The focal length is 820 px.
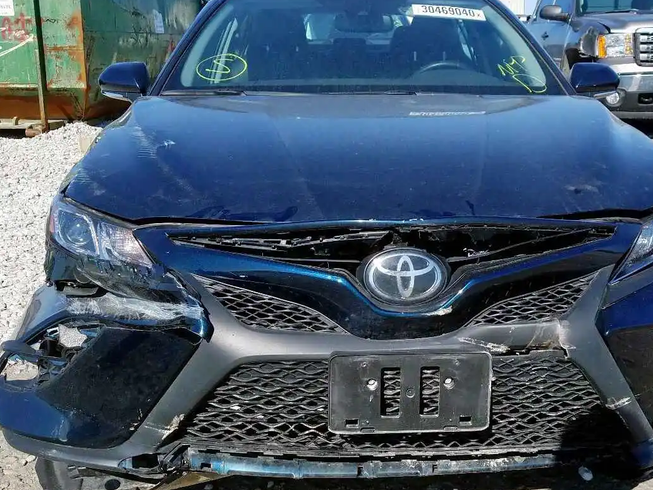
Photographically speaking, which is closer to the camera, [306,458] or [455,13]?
[306,458]

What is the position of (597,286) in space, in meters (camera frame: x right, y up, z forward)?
(0.65, -0.10, 1.91)

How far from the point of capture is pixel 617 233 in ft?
6.42

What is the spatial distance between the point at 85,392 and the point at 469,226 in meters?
0.99

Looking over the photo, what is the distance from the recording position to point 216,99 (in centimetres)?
291

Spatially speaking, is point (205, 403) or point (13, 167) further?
point (13, 167)

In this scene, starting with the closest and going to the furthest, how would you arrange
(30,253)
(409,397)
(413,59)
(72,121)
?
(409,397) → (413,59) → (30,253) → (72,121)

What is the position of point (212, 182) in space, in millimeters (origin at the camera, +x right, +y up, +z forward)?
(-288, 159, 2104)

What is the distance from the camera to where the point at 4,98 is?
9.96 m

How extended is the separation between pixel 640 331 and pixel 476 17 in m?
2.02

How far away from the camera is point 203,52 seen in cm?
330

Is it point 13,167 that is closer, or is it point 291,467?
point 291,467

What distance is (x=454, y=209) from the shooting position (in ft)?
6.34

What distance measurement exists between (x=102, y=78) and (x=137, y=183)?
1278mm

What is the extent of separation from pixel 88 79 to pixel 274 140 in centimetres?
805

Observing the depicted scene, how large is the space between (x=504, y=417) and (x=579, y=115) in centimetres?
122

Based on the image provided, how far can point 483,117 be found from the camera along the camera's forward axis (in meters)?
2.63

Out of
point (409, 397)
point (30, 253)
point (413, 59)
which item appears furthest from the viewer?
point (30, 253)

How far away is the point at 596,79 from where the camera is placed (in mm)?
3232

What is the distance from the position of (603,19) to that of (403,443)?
8006 mm

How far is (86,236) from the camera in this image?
2042mm

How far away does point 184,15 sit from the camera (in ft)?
44.8

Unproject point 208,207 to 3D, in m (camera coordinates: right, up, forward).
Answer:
(-0.28, 0.09, 2.00)
